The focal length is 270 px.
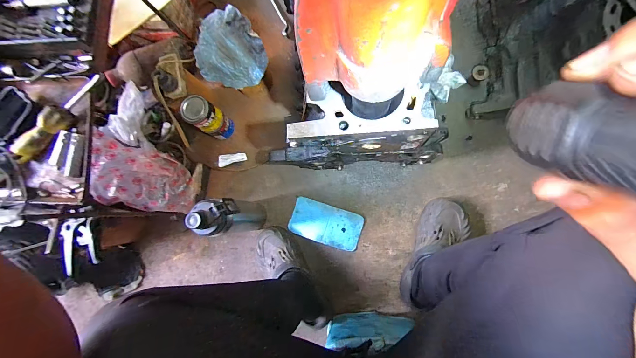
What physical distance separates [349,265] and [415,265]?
162mm

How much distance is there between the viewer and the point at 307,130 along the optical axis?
428mm

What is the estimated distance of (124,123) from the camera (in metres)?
0.667

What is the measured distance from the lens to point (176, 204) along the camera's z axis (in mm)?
697

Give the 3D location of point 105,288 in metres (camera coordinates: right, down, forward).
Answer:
(-0.614, 0.316, 0.790)

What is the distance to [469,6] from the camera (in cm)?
71.9

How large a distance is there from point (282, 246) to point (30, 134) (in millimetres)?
499

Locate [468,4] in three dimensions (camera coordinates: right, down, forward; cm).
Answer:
(39.6, -46.0, 72.0)

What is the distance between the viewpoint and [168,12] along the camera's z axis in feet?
2.408

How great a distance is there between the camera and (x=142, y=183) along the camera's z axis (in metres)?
0.681

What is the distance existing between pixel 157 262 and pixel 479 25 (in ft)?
3.594

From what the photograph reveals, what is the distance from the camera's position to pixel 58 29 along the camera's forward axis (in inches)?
16.54

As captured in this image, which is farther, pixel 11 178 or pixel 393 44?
pixel 11 178

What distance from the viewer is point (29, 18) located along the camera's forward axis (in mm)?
435

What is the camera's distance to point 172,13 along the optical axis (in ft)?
2.453

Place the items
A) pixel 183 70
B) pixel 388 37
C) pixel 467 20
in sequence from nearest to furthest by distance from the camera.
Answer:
pixel 388 37
pixel 183 70
pixel 467 20

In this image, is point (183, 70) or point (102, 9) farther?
point (183, 70)

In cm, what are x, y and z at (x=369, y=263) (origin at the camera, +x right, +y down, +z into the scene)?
(13.3, 21.6, 70.2)

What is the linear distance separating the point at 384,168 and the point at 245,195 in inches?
15.33

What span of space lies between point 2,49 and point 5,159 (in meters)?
0.179

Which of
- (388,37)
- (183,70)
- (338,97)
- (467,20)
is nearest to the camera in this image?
(388,37)

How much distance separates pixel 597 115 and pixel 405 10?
16.1cm
